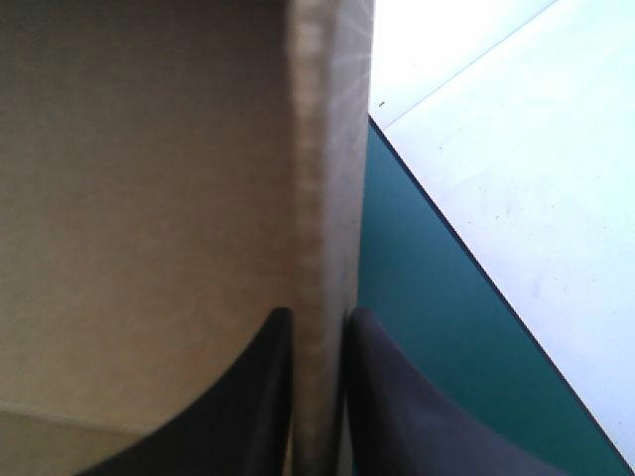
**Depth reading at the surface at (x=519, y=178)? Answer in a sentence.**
From the lens, the surface at (x=519, y=178) is about 30.3 cm away.

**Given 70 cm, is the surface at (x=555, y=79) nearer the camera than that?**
yes

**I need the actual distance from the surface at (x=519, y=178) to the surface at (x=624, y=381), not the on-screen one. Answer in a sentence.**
The estimated distance from the surface at (x=624, y=381) to the surface at (x=519, y=178) is 13.9 cm.

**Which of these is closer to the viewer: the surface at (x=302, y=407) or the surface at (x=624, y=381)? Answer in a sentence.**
Of the surface at (x=302, y=407) and the surface at (x=624, y=381), the one in front from the camera's view is the surface at (x=302, y=407).

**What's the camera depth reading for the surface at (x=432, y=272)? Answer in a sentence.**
Looking through the camera, the surface at (x=432, y=272) is about 25.1 cm away.

